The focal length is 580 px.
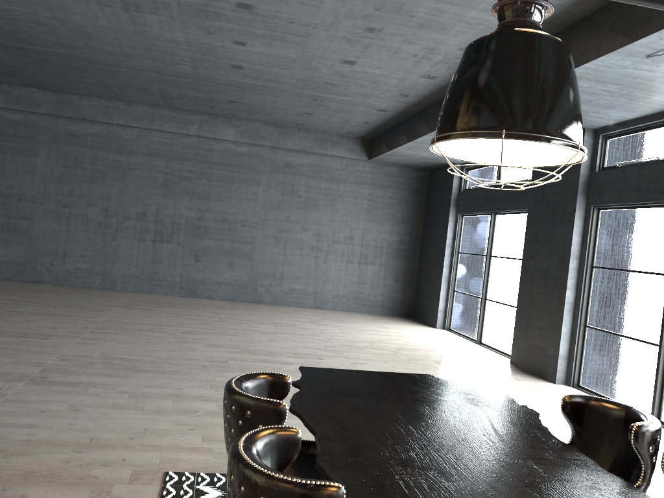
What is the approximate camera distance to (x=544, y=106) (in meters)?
2.08

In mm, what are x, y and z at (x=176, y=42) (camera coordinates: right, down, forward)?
(-2253, -2911, 8341)

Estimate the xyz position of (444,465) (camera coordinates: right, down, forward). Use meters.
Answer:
(0.44, 0.86, 2.23)

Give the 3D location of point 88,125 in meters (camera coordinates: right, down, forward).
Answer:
(-5.57, -2.69, 13.15)

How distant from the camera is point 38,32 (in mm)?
8605

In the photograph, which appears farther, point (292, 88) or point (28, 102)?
point (28, 102)

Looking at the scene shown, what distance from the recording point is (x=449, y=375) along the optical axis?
8.30 metres

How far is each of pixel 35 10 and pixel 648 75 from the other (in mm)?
7563

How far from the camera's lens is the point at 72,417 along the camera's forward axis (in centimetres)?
487

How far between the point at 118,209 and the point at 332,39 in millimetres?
7894

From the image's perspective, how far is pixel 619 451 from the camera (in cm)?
276

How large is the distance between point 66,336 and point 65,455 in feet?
13.9

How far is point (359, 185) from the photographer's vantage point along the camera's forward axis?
47.3 ft

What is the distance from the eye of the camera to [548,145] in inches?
99.1

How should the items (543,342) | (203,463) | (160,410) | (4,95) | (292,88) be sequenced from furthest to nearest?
1. (4,95)
2. (292,88)
3. (543,342)
4. (160,410)
5. (203,463)

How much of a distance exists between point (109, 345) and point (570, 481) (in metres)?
6.72

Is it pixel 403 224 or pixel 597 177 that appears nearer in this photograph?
pixel 597 177

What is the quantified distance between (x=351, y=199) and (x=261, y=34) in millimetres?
7129

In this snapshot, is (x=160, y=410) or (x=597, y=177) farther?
(x=597, y=177)

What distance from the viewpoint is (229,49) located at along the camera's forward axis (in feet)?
27.5

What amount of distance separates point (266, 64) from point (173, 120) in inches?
203

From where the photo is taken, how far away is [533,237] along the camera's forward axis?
954cm

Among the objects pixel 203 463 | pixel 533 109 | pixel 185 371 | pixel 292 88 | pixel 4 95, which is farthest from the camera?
pixel 4 95
